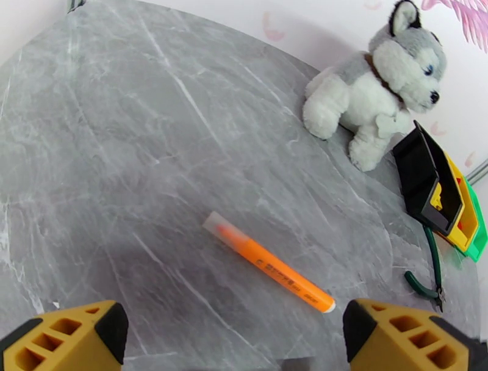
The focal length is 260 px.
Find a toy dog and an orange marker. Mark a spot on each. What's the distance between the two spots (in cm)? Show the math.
Toy dog: at (368, 93), depth ≈ 26.2 cm
Orange marker: at (216, 224), depth ≈ 19.2 cm
Gap in the image plane ≈ 22.6 cm
Depth gap = 26.2 - 19.2 = 7.0 cm
Distance = √(gap in the image plane² + depth gap²) = √(22.6² + 7.0²) = 23.7 cm
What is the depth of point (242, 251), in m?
0.190
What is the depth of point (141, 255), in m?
0.167
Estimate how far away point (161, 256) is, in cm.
17.3
